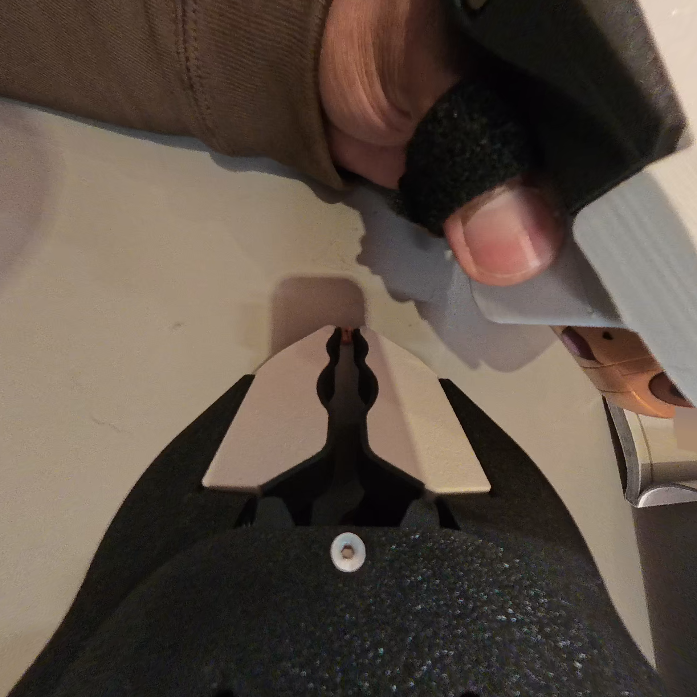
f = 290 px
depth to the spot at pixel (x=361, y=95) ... 0.086 metres
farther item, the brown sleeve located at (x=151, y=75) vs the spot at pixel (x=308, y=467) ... the brown sleeve located at (x=151, y=75)
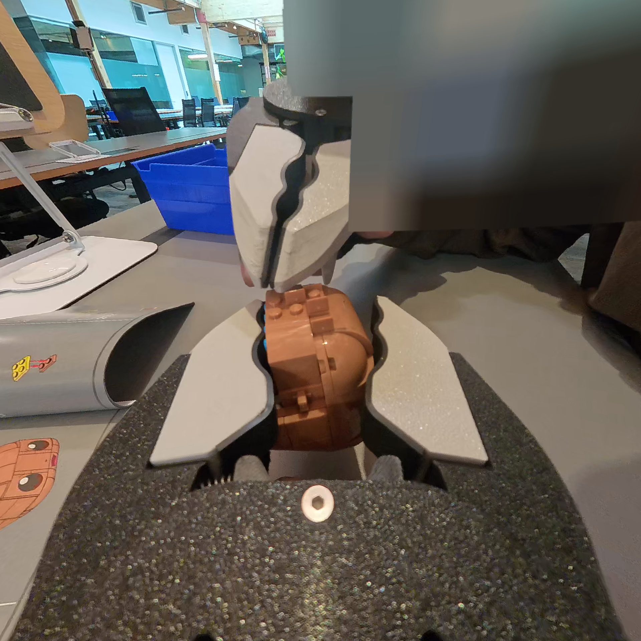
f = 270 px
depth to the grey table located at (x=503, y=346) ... 0.242 metres
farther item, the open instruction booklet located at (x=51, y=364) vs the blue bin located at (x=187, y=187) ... the blue bin
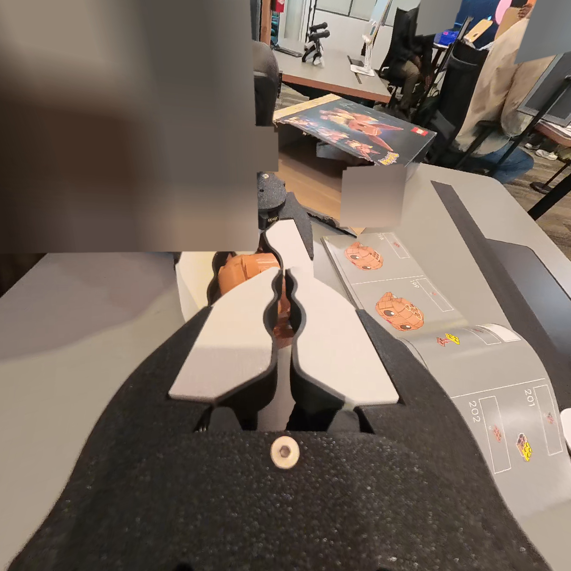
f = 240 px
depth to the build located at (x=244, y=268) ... 0.153 metres
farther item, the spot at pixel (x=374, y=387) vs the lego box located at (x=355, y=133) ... the lego box located at (x=355, y=133)
